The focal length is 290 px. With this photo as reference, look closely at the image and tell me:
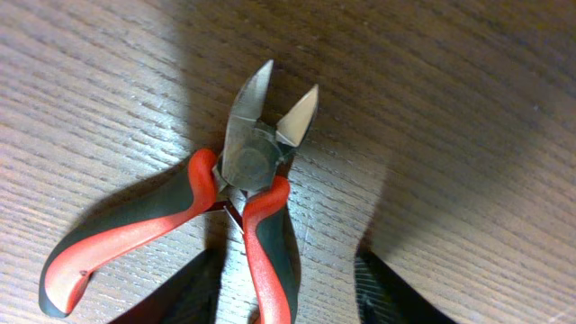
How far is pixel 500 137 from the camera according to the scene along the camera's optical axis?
7.6 centimetres

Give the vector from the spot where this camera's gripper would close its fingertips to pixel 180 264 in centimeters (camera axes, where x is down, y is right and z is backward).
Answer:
(0.1, -3.7, -0.5)

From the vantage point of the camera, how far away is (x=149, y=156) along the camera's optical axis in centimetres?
7.9

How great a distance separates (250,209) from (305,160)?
0.79 inches

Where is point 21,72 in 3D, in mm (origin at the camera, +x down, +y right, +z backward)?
(-21, -63, -68)

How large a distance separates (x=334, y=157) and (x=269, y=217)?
2.4 cm

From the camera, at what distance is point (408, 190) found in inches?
3.33

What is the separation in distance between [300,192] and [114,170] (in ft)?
0.172

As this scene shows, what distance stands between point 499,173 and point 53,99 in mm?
119

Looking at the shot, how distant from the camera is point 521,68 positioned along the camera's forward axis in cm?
6.8

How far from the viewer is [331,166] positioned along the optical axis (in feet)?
0.265

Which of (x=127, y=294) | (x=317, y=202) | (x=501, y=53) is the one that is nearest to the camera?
(x=501, y=53)

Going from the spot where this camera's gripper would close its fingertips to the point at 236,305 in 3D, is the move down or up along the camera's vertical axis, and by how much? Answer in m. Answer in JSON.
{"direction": "down", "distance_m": 0.021}

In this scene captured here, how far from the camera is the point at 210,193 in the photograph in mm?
73

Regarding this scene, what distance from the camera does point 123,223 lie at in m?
0.081

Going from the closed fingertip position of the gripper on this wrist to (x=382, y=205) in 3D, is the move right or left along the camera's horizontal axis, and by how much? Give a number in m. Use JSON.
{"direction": "right", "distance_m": 0.029}

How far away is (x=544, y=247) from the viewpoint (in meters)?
0.096

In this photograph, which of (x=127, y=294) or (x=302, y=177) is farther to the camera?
(x=127, y=294)

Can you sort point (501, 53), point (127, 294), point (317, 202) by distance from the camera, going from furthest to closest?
point (127, 294) → point (317, 202) → point (501, 53)

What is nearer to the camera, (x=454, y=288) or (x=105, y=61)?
(x=105, y=61)

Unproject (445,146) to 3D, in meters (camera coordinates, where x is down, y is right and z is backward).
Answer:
(-0.004, 0.041, -0.078)

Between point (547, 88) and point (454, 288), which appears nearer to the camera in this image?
point (547, 88)

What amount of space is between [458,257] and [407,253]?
18 mm

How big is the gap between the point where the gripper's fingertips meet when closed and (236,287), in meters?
0.025

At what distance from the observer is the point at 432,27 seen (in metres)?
0.063

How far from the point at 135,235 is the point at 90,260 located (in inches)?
0.76

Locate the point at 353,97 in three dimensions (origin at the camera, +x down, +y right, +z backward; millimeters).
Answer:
(-16, 15, -71)
